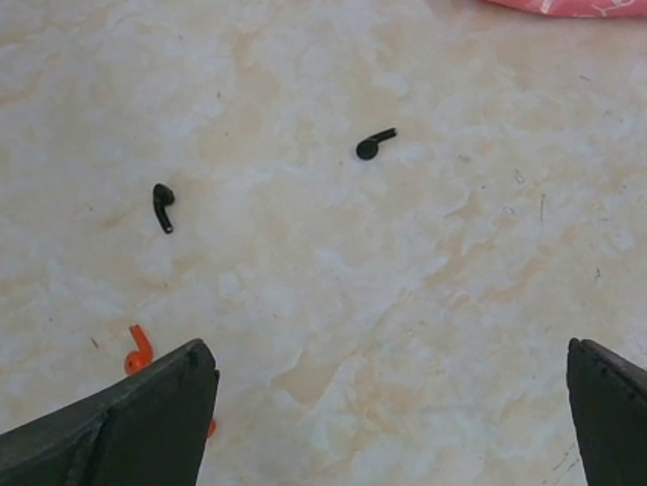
(1) How far from the camera would you say the surface at [167, 289] is?
Solution: The distance from the camera to the surface at [167, 289] is 15.3 inches.
(2) Estimate how far from the lens the surface at [149, 343] is.
Solution: The depth at the surface at [149, 343] is 14.9 inches.
(3) Please tell me whether the surface at [181, 405] or the surface at [153, 191] is farther from the camera.
Solution: Comparing the surface at [153, 191] and the surface at [181, 405], the more distant object is the surface at [153, 191].
(4) How far off is the surface at [48, 92] from the surface at [167, 289]?
Solution: The surface at [48, 92] lies at a distance from the surface at [167, 289] of about 7.1 inches.
